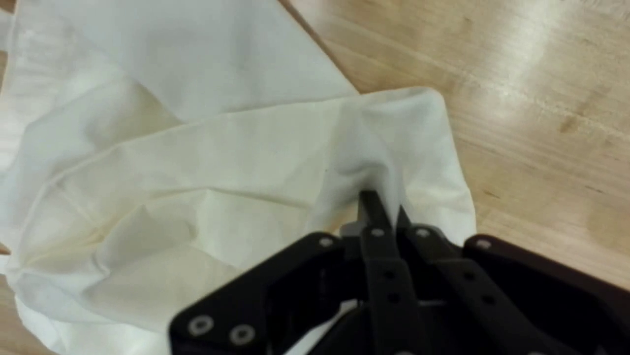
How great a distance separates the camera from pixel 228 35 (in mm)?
188

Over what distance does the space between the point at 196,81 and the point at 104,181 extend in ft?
0.291

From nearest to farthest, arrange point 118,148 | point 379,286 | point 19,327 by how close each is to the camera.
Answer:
point 379,286, point 118,148, point 19,327

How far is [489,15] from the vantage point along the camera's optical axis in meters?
0.167

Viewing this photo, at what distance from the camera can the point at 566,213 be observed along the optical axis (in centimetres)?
20.7

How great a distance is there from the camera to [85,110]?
0.698ft

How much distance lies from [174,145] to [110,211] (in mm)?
65

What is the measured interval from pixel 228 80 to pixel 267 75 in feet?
0.074

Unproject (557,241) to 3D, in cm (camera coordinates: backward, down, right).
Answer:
(-21.5, 3.8, 14.4)

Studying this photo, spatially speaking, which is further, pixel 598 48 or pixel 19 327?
pixel 19 327

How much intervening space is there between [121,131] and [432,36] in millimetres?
184

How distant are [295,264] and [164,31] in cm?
15.3

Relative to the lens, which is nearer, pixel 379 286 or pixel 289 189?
pixel 379 286

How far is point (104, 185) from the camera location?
0.740 ft

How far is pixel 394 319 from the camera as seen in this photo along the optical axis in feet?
0.255

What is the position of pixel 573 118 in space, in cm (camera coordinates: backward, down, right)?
(-18.2, -3.0, 13.0)

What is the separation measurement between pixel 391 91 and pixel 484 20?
0.172ft

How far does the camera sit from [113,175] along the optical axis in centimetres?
22.2

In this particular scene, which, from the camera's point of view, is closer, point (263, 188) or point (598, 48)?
point (598, 48)

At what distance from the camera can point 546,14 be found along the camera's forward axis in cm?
16.3

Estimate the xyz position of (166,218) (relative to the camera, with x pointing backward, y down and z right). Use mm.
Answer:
(-227, 25, -94)

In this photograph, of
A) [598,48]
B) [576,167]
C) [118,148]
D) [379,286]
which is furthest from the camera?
[118,148]

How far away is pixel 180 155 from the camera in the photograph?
215mm
